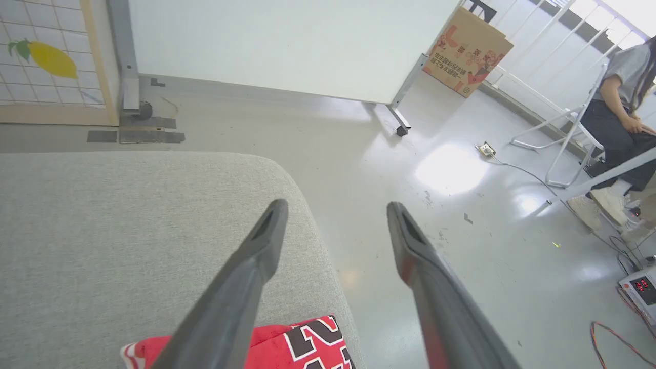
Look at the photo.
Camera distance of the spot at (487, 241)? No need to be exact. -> 41 inches
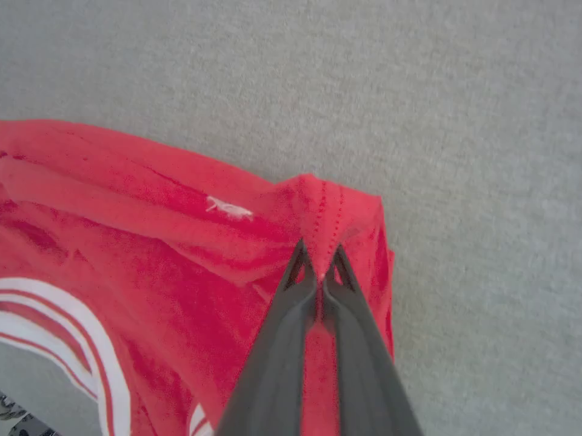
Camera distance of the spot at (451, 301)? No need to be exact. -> 5 inches
